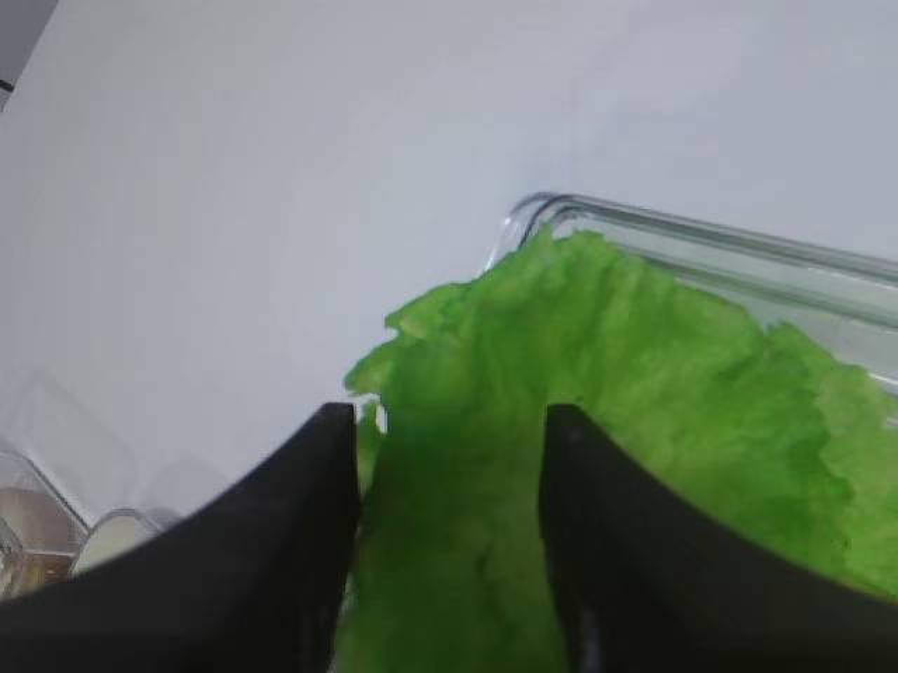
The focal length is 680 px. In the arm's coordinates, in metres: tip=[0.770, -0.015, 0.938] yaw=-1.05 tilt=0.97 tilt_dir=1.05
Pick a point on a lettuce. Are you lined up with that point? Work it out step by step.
Lettuce: at (618, 422)
Where the gripper would land if lowered straight down: (459, 506)
Offset right in the picture ≈ 0.016 m
Offset up in the picture ≈ 0.021 m
Picture right, in the arm's axes = (cos(yaw), sin(yaw)) = (cos(-1.05), sin(-1.05)) = (0.498, -0.867)
Picture up, in the arm's axes = (-sin(yaw), cos(yaw)) = (0.867, 0.498)
Move = offset right * picture right + offset up * picture up = 0.016 * (0.498, -0.867) + 0.021 * (0.867, 0.498) = (0.026, -0.003) m
Target = tip + move = (0.770, -0.015) + (0.026, -0.003) = (0.796, -0.018) m
Length of the move = sqrt(0.026^2 + (-0.003)^2) = 0.026 m
Lined up (within 0.02 m)? 0.026 >= 0.02, so no
